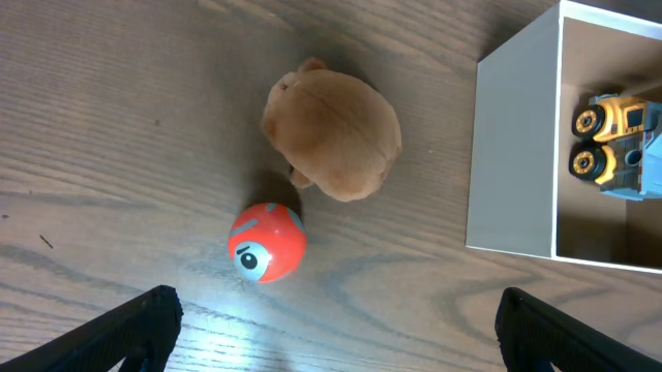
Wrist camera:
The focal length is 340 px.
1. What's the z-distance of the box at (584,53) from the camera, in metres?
0.291 m
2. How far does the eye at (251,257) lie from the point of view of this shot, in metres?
0.230 m
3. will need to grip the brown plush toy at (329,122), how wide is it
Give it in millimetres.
102 mm
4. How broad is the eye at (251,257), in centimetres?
2.4 cm
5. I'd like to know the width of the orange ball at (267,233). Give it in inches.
2.1 in
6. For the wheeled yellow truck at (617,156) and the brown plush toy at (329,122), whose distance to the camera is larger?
the wheeled yellow truck
